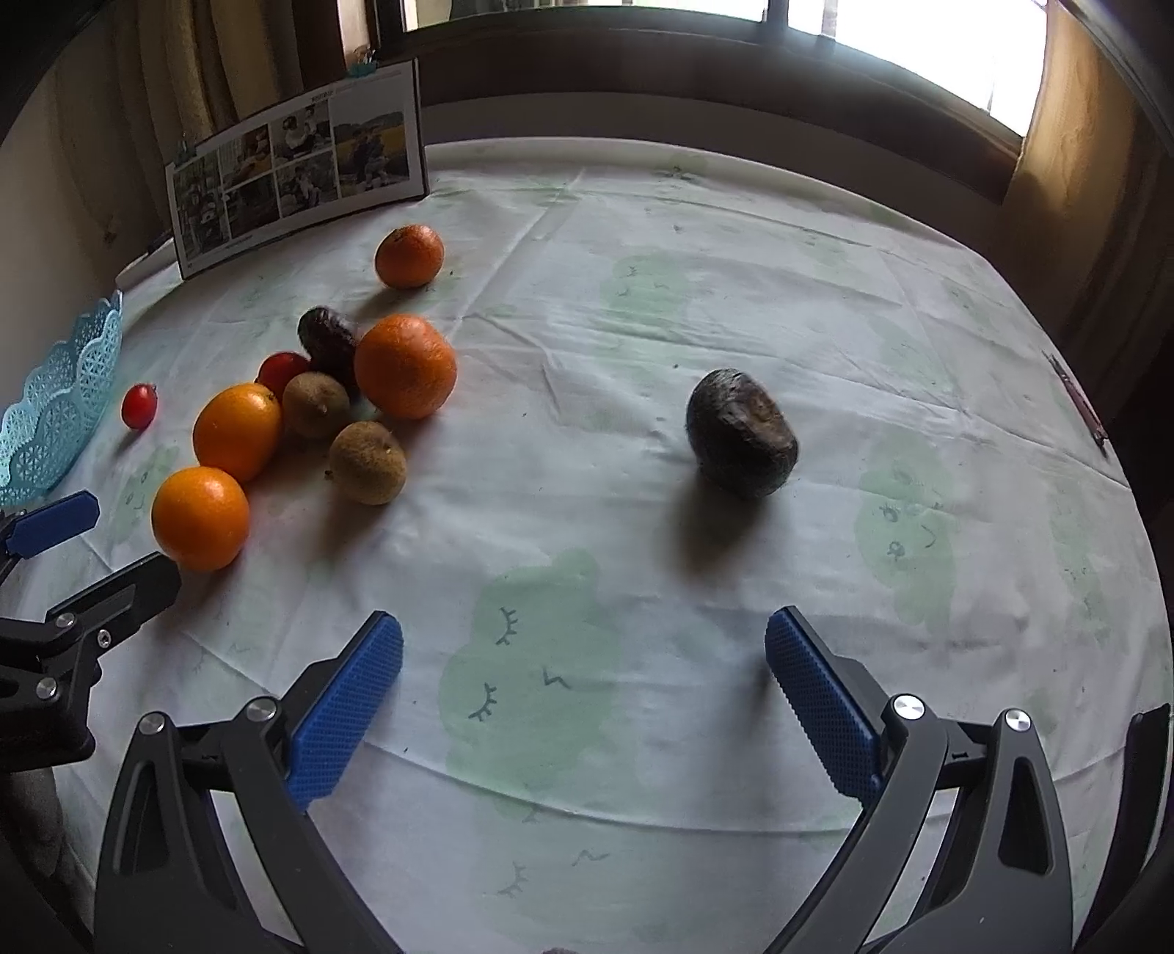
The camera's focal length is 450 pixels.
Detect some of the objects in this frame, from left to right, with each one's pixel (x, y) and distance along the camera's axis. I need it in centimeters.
- orange fruit: [238, 431], 12.8 cm
- red tomato: [276, 372], 15.3 cm
- brown kiwi: [316, 405], 14.4 cm
- dark brown avocado: [329, 343], 14.9 cm
- brown kiwi: [367, 463], 12.7 cm
- orange fruit: [403, 365], 14.0 cm
- orange fruit: [411, 256], 20.3 cm
- dark brown avocado: [740, 439], 12.1 cm

